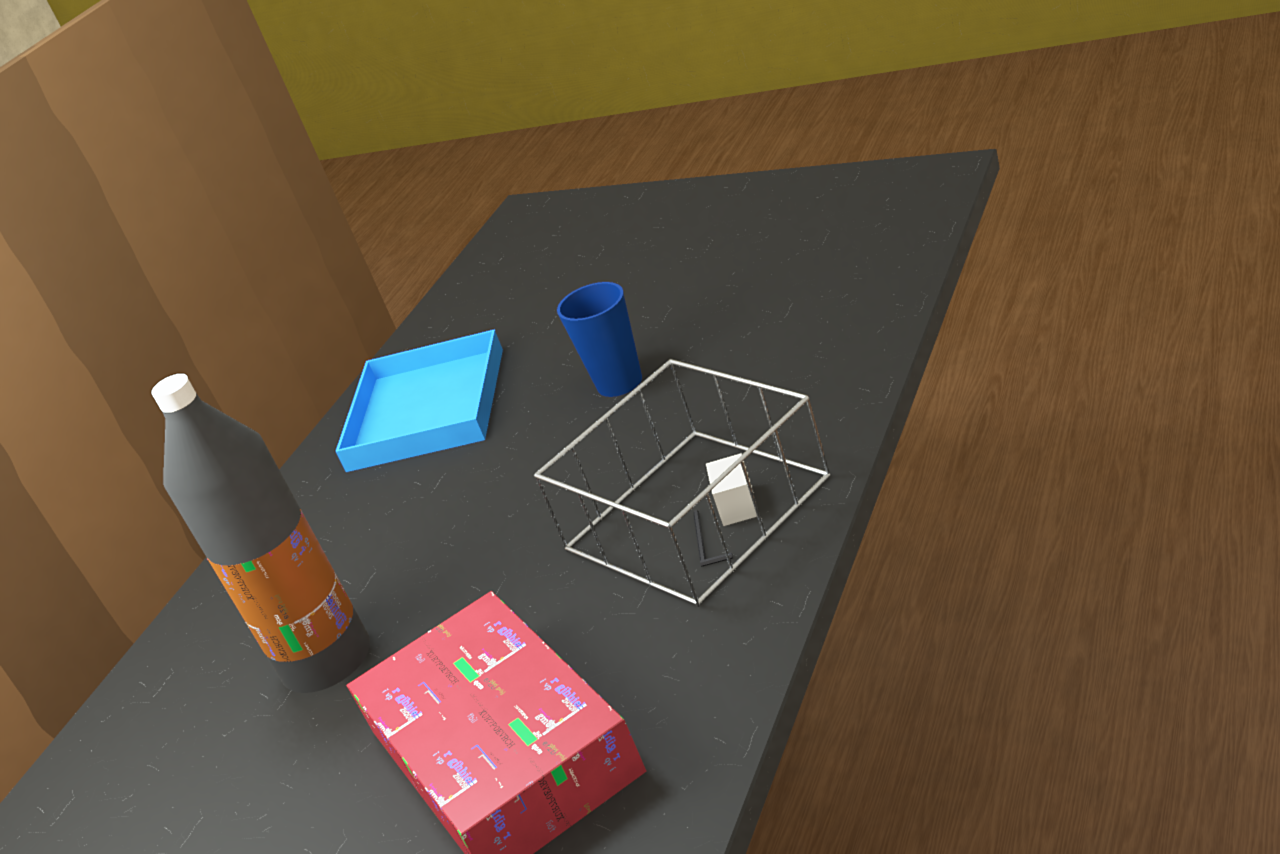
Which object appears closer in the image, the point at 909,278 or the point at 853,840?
the point at 909,278

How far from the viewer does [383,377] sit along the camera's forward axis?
1.738 meters

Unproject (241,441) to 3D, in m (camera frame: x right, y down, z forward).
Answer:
(-0.327, 0.012, 1.195)

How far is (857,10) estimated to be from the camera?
3.788 meters

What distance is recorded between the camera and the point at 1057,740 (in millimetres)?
1943

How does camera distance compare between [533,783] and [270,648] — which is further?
[270,648]

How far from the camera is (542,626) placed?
1287mm

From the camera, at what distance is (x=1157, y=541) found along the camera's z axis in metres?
2.186

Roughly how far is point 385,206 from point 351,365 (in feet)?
6.497

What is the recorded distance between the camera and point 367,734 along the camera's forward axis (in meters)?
1.239

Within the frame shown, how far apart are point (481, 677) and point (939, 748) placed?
101.3cm

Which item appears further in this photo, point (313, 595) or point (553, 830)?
point (313, 595)

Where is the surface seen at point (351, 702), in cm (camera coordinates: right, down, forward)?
(-25.3, 24.2, 127.9)

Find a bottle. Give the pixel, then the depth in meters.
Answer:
(258, 542), 1.215 meters

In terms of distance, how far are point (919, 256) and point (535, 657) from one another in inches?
27.59

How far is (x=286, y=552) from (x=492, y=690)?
0.226 m

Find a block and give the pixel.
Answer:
[731,492]

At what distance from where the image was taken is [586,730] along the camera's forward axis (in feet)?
3.547

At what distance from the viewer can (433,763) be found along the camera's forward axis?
1100 mm
